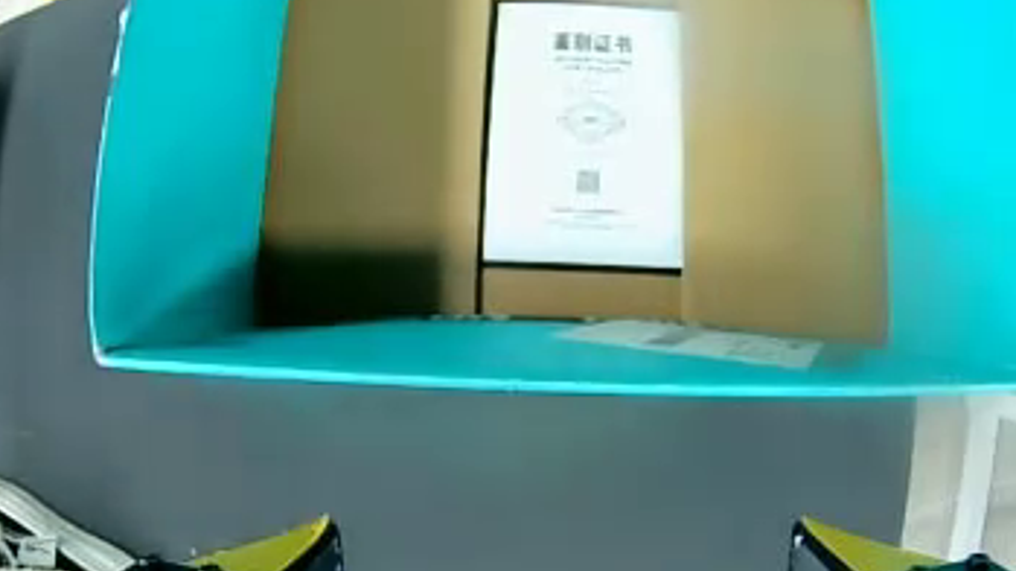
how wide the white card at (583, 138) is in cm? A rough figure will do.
11 centimetres
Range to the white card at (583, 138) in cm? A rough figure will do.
35 centimetres
